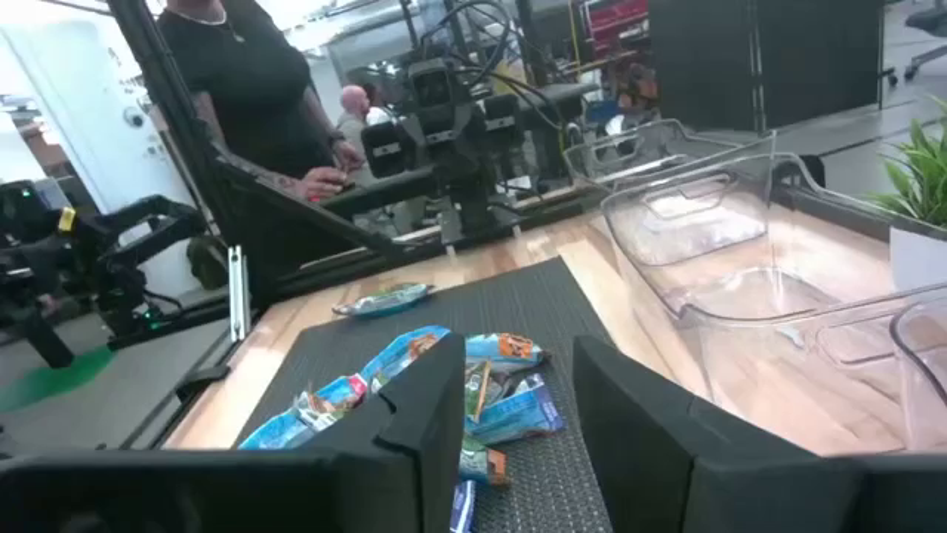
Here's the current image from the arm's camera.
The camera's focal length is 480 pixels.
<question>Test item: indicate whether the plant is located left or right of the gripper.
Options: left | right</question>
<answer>right</answer>
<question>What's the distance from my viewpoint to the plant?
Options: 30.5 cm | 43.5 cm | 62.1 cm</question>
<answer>30.5 cm</answer>
